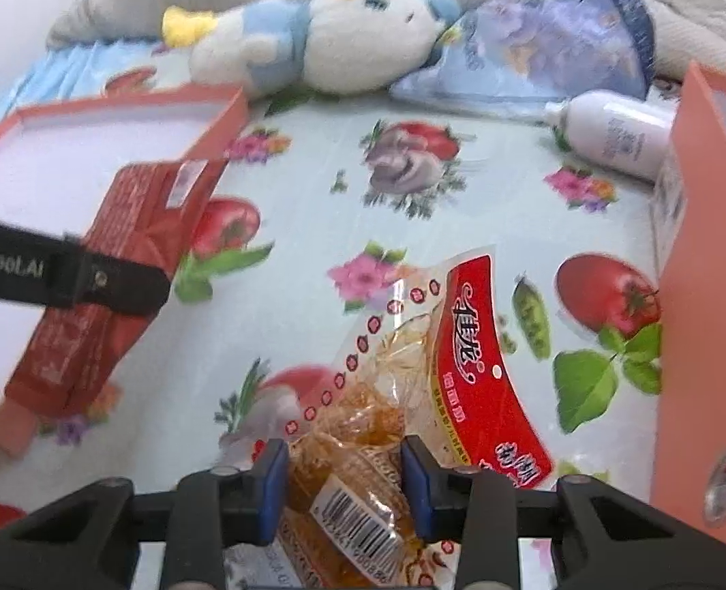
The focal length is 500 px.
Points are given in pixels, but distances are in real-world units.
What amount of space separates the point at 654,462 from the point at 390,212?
0.221m

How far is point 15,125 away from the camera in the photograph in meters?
0.467

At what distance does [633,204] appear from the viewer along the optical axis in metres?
0.332

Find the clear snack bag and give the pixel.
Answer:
(401, 398)

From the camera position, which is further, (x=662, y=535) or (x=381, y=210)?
(x=381, y=210)

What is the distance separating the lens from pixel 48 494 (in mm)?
198

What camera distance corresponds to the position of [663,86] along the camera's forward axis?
456 mm

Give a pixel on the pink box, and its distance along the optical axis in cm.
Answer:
(708,316), 17.9 cm

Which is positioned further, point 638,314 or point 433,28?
point 433,28

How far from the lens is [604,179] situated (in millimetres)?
353

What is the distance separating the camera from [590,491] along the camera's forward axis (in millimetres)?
81

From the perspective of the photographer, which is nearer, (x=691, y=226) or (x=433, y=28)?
(x=691, y=226)

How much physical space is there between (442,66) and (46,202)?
0.359 meters

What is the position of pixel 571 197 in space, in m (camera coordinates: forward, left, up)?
(0.338, -0.150, 0.071)

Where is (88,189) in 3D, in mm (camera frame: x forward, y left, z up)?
(375, 229, 92)

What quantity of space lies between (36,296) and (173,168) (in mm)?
125

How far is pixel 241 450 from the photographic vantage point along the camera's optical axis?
0.705 ft

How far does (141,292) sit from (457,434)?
12.0cm

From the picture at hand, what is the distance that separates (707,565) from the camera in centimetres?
5.2
